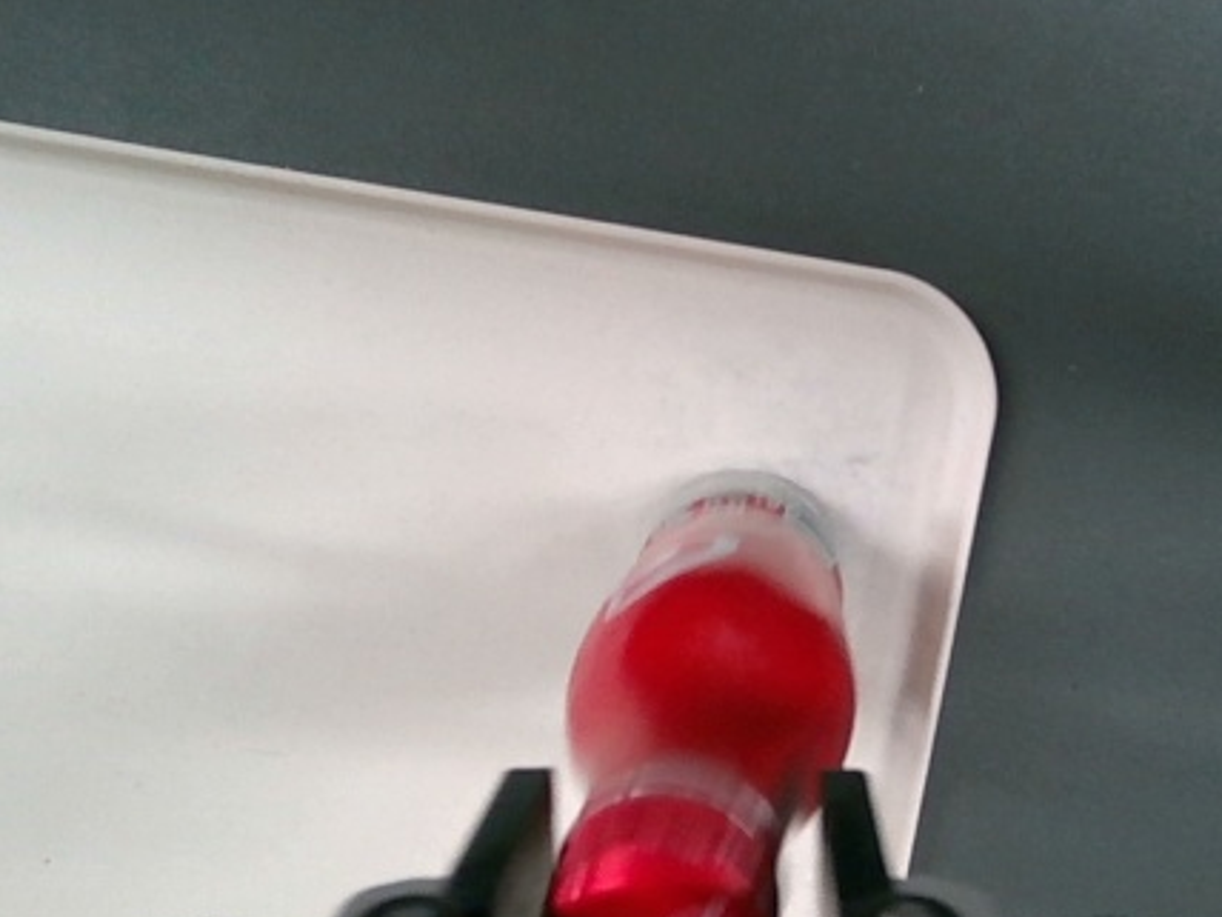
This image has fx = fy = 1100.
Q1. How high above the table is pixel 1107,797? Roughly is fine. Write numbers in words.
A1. zero centimetres

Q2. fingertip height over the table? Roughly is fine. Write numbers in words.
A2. sixteen centimetres

